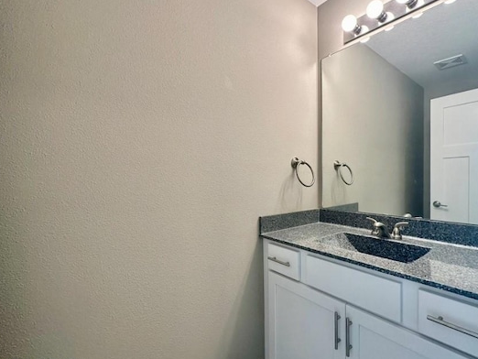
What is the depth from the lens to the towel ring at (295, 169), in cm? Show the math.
Edge pixels: (295, 156), (309, 187)
Real span parallel to the image plane ≈ 22.8 cm
Apparent span = sqrt((309 - 295)^2 + (187 - 156)^2) = 34 px
Focal length ≈ 230 px
Distance = focal length * real span / apparent span = 230 * 22.8 / 34 = 154.2 cm
